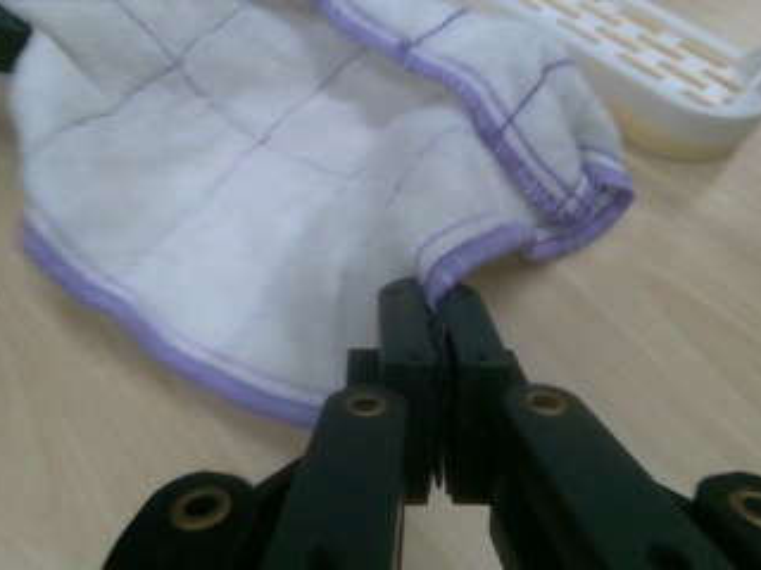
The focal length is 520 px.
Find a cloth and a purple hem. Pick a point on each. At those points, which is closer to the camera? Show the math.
Cloth: at (288, 153), depth ≈ 19.6 cm
Purple hem: at (279, 409), depth ≈ 14.5 cm
Comparison: 14.5 < 19.6
Closer: purple hem
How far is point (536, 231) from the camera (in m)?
0.17
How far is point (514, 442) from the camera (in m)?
0.07
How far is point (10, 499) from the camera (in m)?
0.15
